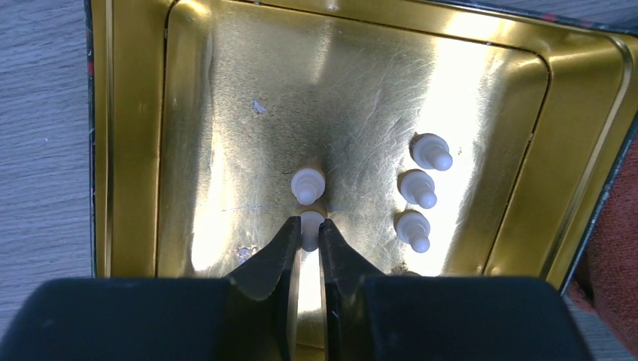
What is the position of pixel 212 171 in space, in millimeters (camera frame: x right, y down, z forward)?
(-50, -7, 160)

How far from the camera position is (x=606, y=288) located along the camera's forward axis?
0.414ft

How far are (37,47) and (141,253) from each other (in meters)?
0.110

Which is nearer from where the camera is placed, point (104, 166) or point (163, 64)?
point (104, 166)

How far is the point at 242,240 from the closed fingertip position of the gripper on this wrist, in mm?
41

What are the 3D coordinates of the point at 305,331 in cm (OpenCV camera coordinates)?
(-0.6, 8.1, 18.0)

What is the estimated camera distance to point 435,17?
4.89 inches

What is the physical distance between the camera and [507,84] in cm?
14.0

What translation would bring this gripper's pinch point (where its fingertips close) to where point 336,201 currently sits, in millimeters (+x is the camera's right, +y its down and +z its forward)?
(14, -10, 10)

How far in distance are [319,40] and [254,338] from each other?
12.4cm

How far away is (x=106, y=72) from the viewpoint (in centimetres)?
10.7

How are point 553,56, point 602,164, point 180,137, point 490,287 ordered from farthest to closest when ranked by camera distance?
point 180,137
point 553,56
point 602,164
point 490,287

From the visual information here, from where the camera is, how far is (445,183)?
153 millimetres

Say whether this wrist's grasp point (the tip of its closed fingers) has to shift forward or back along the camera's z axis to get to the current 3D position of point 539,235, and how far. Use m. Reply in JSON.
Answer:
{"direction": "back", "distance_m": 0.020}

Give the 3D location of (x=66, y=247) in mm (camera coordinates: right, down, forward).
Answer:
(-140, 35, 181)

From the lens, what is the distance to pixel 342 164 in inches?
6.07

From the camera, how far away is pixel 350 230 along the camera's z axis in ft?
0.534

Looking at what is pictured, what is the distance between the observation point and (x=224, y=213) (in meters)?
0.166

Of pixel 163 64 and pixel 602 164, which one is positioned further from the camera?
pixel 163 64

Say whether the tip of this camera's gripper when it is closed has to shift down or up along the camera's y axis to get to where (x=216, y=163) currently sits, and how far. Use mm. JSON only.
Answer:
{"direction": "up", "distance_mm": 28}

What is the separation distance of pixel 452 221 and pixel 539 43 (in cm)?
8.3

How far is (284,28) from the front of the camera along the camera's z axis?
0.462ft

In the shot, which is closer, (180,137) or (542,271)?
(542,271)

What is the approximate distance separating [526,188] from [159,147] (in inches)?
6.75

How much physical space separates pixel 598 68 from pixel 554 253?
0.215ft

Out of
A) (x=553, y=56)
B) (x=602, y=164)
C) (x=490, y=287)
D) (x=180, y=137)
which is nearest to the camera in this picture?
(x=490, y=287)

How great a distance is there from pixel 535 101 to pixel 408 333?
150mm
